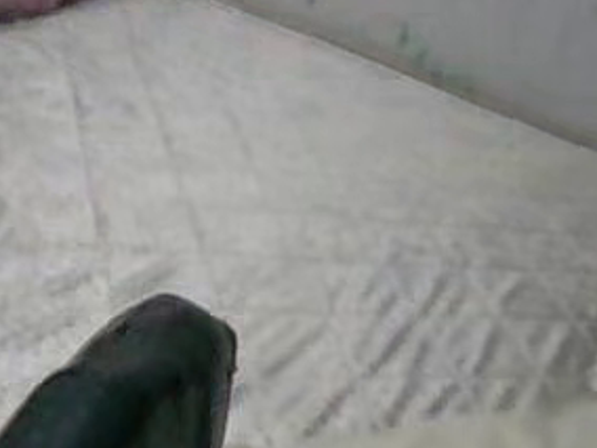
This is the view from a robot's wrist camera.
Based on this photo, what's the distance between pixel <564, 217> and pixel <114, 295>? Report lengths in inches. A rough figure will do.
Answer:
24 inches.
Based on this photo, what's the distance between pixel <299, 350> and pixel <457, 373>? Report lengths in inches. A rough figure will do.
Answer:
6 inches.
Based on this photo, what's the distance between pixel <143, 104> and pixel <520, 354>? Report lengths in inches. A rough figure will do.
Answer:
24 inches.
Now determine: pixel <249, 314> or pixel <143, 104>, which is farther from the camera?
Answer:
Pixel <143, 104>.
